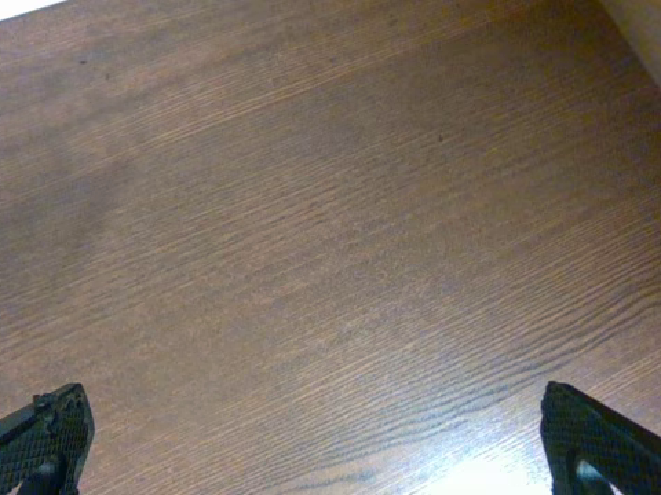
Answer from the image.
For this image, is the camera closer to the spot at pixel (95, 216) or not, when compared with the spot at pixel (271, 57)? Answer yes or no.
Answer:
yes
How far away from the viewer does the spot at pixel (175, 102) sit (metres)?
Answer:
It's roughly 0.336 meters from the lens.
Range to the spot at pixel (426, 237) (metres)?
Answer:
Depth: 0.339 meters.
Is the spot at pixel (371, 244) less than 0.8 meters away from where the picture was taken? Answer yes or no.
Answer:
yes
What distance is the spot at pixel (238, 65) from the camera at (metres)?
Answer:
Estimated at 0.351 meters.
In this picture, how far from the camera is the spot at pixel (219, 139) (metres)?
Answer:
Estimated at 0.334 meters.
What is the Euclidean distance between the spot at pixel (371, 244) and the spot at pixel (426, 237) (metres)?
Answer:
About 0.043 meters.
Next, the distance between the spot at pixel (271, 57) and the spot at pixel (175, 102). Use metres.
Answer:
Close to 0.086 meters.
